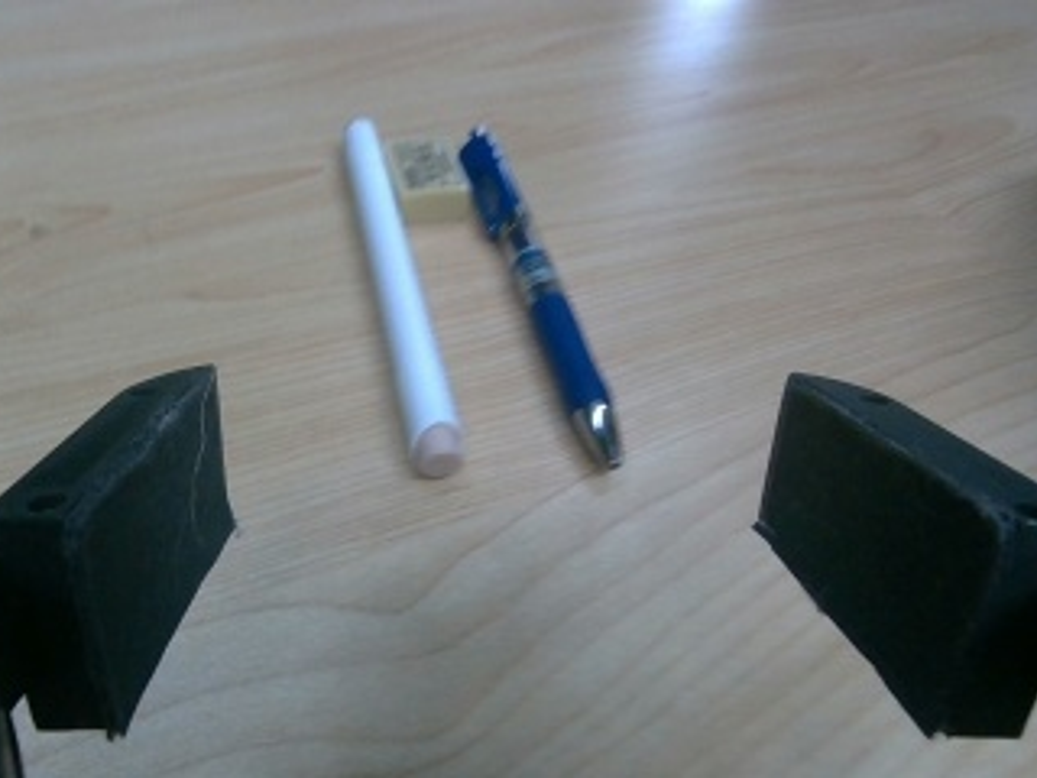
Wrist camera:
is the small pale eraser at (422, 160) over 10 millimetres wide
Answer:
yep
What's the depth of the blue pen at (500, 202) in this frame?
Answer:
around 225 millimetres
